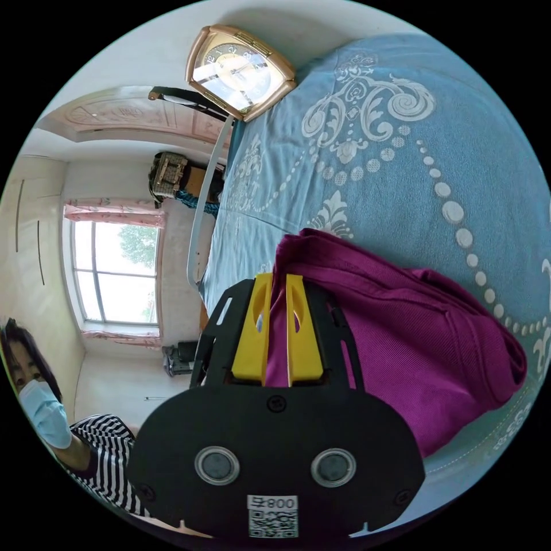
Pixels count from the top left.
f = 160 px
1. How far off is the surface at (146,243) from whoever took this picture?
around 96.9 inches
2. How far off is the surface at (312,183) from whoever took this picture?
around 9.0 inches
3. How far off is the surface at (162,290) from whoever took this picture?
around 116.3 inches
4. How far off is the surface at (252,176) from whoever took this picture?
around 16.9 inches
